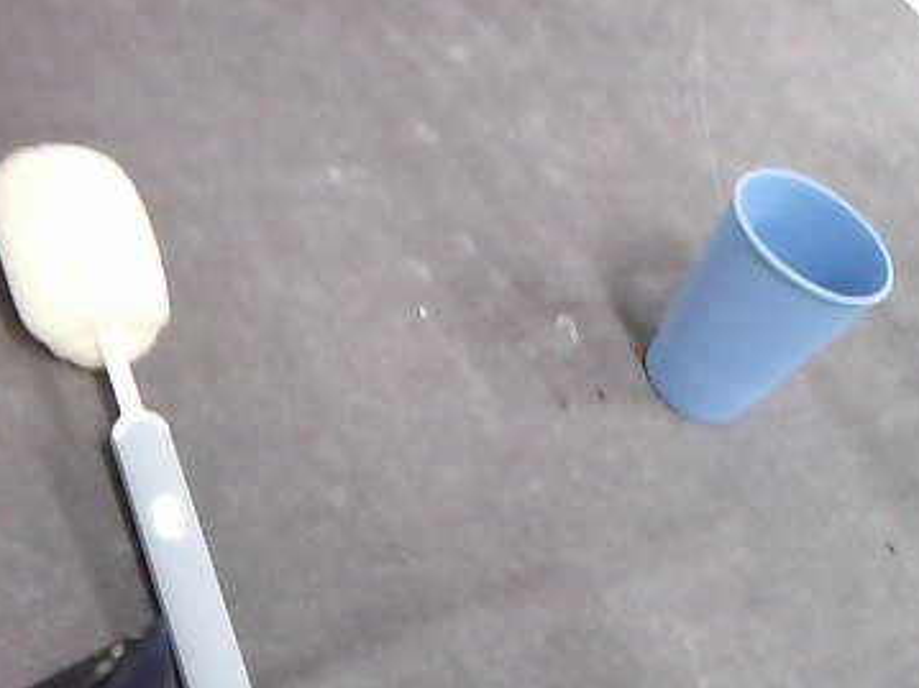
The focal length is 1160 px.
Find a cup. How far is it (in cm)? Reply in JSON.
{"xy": [815, 244], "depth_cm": 53.6}
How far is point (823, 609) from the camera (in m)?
0.53
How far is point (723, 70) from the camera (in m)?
0.81
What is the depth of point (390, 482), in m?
0.46
